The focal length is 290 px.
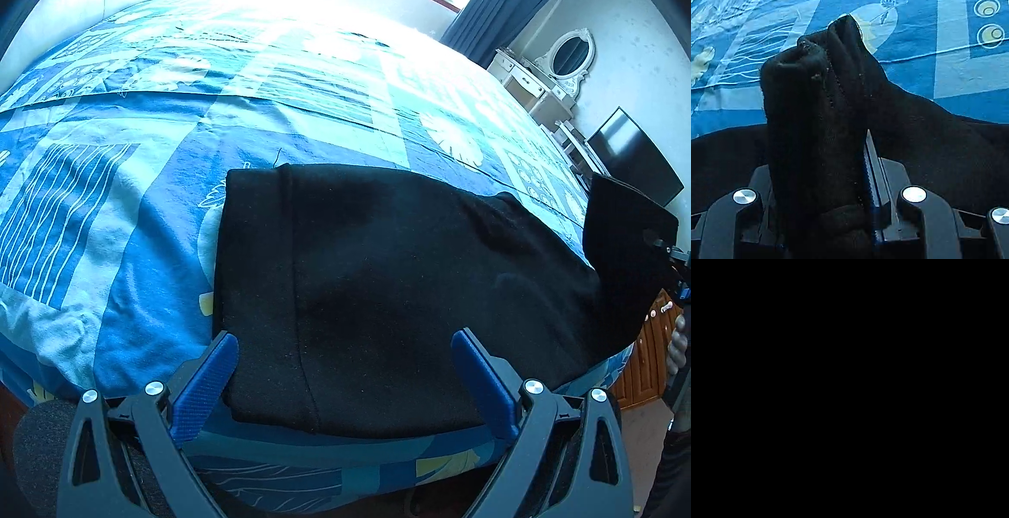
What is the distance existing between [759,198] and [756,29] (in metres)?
0.549

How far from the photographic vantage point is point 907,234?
7.2 cm

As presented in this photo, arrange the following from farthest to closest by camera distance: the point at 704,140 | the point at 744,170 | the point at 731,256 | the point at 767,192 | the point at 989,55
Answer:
the point at 704,140, the point at 744,170, the point at 989,55, the point at 767,192, the point at 731,256

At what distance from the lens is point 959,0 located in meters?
0.334

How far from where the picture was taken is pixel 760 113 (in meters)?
0.401

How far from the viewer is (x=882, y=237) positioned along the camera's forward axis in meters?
0.072

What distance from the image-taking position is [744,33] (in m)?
0.574

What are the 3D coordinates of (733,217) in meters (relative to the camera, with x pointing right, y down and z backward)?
(-0.030, 0.025, -0.071)

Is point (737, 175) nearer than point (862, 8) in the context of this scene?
Yes

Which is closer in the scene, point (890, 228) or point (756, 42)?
point (890, 228)

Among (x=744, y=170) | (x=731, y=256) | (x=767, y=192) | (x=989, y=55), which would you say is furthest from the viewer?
(x=744, y=170)

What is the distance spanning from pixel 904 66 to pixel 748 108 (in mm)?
240

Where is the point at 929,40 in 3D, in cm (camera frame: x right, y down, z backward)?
(9.6, -10.3, -32.8)

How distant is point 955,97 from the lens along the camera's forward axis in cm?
27.5

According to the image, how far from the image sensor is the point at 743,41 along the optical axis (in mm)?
554

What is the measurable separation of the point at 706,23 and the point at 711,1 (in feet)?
0.559

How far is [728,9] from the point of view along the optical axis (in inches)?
28.26

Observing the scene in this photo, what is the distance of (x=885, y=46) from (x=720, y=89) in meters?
0.317

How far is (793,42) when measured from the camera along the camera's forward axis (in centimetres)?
45.4

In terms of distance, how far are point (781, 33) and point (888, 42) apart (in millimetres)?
227

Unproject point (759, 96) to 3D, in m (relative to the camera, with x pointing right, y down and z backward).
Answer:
(-0.135, -0.047, -0.425)

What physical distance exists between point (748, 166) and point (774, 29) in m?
0.300

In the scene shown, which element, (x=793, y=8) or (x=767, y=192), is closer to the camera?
(x=767, y=192)
